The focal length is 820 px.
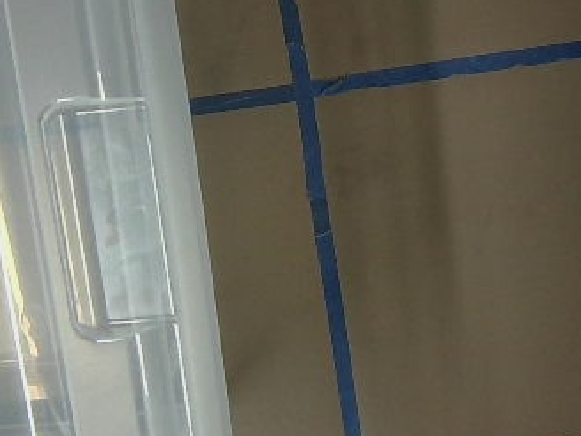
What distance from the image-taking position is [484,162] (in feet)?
1.545

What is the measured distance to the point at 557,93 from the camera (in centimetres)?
46.1

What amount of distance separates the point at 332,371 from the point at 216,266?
3.70 inches

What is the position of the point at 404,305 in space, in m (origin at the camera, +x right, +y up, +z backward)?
(0.068, -0.052, -0.491)

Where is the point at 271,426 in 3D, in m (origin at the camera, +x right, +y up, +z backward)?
(-0.011, -0.126, -0.510)

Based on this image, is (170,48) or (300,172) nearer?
(170,48)

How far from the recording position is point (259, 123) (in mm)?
470

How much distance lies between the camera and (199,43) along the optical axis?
46.2 cm

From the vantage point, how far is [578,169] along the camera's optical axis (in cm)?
47.0

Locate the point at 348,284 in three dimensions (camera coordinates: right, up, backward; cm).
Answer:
(3.4, -3.9, -48.9)

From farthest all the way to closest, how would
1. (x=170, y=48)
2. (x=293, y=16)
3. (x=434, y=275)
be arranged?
(x=434, y=275), (x=293, y=16), (x=170, y=48)

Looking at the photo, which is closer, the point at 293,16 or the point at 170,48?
the point at 170,48

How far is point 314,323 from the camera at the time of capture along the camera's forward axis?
1.625 ft

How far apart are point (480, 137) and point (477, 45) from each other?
0.053m

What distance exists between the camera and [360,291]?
1.608ft

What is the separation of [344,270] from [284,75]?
11.9 cm

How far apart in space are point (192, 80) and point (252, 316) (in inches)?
5.62

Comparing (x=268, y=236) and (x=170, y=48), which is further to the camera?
(x=268, y=236)

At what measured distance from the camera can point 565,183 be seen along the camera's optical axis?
0.472m

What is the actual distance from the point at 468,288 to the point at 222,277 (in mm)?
146

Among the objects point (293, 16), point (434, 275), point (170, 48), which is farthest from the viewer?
point (434, 275)

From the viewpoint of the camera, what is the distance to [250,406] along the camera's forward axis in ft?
1.666

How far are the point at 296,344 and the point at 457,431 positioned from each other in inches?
4.46
